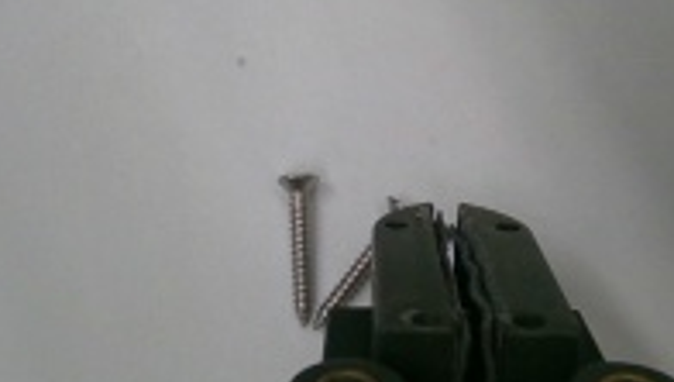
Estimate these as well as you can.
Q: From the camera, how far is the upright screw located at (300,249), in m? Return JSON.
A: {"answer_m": 0.123}
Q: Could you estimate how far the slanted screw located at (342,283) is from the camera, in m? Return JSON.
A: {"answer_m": 0.120}
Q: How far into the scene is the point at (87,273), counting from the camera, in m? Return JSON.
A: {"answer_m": 0.130}
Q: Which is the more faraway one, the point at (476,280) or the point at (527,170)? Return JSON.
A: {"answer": "point at (527,170)"}
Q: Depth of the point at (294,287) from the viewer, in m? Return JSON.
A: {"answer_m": 0.123}
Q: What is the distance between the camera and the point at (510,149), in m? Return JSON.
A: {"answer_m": 0.124}
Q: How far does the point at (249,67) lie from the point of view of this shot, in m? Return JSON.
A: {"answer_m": 0.136}
